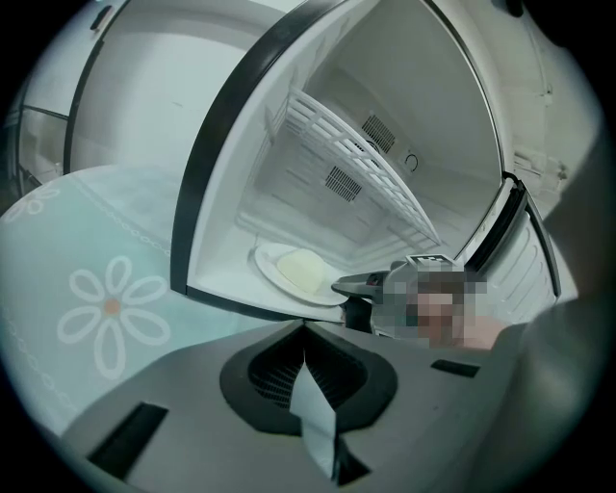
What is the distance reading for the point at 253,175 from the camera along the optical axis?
0.250 metres

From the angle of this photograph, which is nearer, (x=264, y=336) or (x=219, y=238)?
(x=264, y=336)

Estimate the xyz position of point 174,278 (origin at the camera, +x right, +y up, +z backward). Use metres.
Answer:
(-0.145, -0.035, -0.123)

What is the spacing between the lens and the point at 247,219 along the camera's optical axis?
297 mm

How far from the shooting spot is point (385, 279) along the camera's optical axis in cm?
17.3

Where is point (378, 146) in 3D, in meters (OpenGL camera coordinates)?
(0.158, 0.225, -0.269)

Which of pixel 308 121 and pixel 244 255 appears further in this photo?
pixel 244 255

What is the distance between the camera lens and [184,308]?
145mm

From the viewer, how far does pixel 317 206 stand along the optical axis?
32.7 cm

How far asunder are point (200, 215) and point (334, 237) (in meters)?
0.323

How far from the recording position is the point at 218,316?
0.168 m

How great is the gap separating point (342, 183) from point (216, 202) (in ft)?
0.903

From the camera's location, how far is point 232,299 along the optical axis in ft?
0.503

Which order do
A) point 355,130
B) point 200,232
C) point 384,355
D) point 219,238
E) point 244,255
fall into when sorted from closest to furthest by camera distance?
1. point 384,355
2. point 200,232
3. point 219,238
4. point 244,255
5. point 355,130

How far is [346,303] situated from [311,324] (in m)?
0.155

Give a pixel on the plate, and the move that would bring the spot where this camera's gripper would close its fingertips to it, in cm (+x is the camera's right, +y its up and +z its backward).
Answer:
(272, 270), offset (-6.4, 1.7, -11.4)

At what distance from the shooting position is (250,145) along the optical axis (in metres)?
0.109

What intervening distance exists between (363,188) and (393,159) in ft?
0.346
